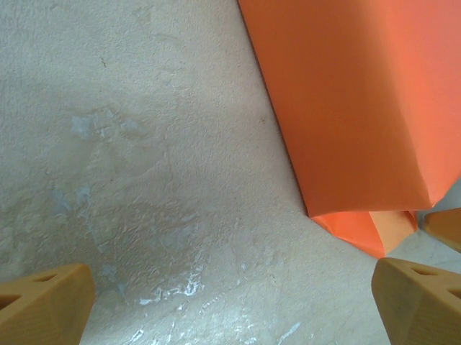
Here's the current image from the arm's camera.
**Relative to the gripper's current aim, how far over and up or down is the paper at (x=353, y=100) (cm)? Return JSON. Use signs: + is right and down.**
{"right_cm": 5, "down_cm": -5}

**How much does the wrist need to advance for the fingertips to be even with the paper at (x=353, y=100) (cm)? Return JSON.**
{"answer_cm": 5}

